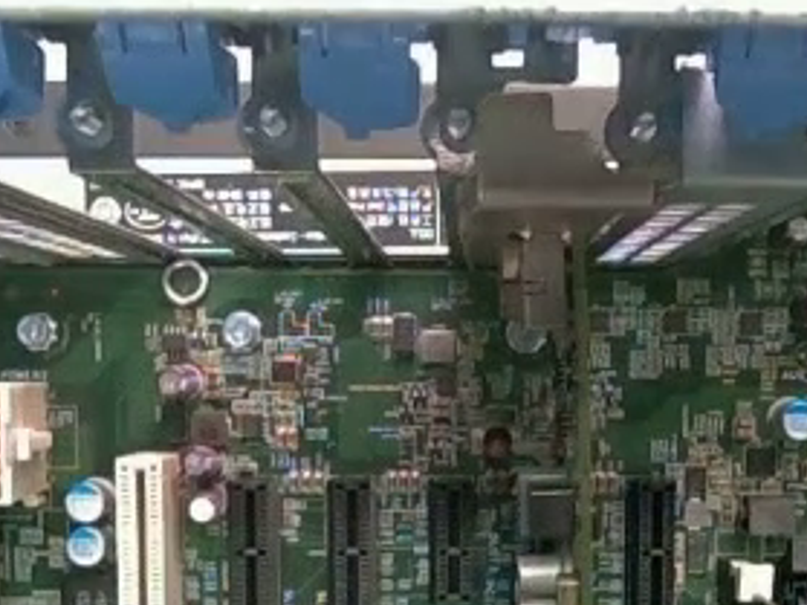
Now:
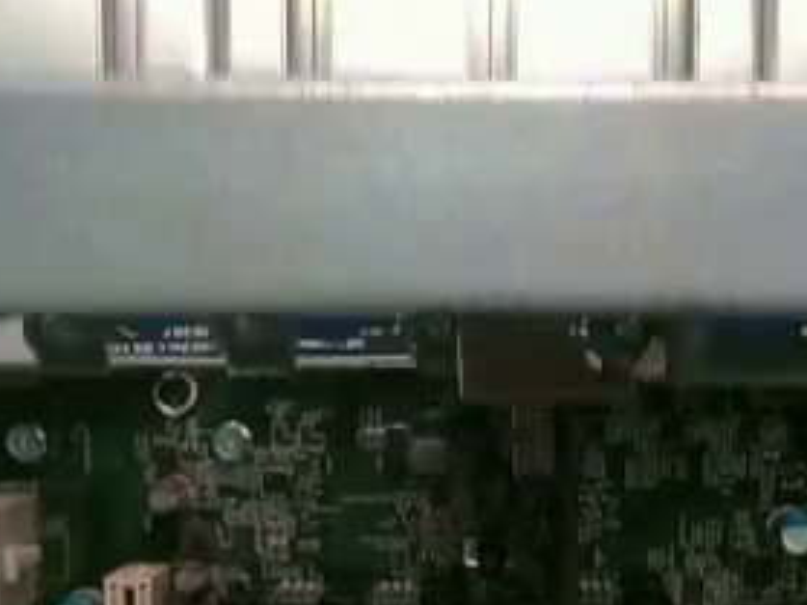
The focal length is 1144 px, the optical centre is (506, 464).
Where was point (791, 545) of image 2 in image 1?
[793, 432]
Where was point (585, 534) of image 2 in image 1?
[590, 422]
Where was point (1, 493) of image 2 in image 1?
[12, 380]
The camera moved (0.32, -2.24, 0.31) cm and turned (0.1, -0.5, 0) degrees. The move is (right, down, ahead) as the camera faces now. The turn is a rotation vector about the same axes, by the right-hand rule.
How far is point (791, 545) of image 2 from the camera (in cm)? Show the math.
Same point in image 1: (793, 432)
Lens distortion: small
Without the rotation = (793, 432) rotated by (-0.1, 0.5, 0) degrees = (804, 434)
Disparity in y = 434 - 545 = -111 px
Pixels from centre = 434 - 464 = -30 px
Depth = (focal length * move down - pixels from centre * move ahead) / disparity = (1144 * (-2.24) - (-30) * 0.31) / (-111) = (-2562.56 - (-9.3)) / (-111) = -2553.26 / (-111) = 23.0 cm
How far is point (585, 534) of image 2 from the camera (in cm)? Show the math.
Same point in image 1: (590, 422)
Lens distortion: small
Without the rotation = (590, 422) rotated by (-0.1, 0.5, 0) degrees = (600, 424)
Disparity in y = 424 - 534 = -110 px
Pixels from centre = 424 - 464 = -40 px
Depth = (focal length * move down - pixels from centre * move ahead) / disparity = (1144 * (-2.24) - (-40) * 0.31) / (-110) = (-2562.56 - (-12.4)) / (-110) = -2550.16 / (-110) = 23.2 cm
